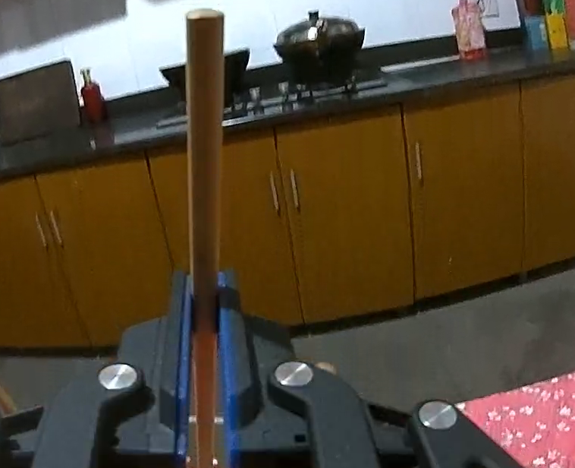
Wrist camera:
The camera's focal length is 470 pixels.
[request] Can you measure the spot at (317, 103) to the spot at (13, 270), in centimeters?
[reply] 116.3cm.
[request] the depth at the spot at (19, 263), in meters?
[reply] 1.408m.
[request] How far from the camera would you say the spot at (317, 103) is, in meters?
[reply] 1.293m.
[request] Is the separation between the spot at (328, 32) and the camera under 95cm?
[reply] Nope.
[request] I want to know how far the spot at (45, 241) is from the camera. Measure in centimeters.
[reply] 138.1cm.
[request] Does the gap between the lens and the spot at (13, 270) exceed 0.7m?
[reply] Yep.
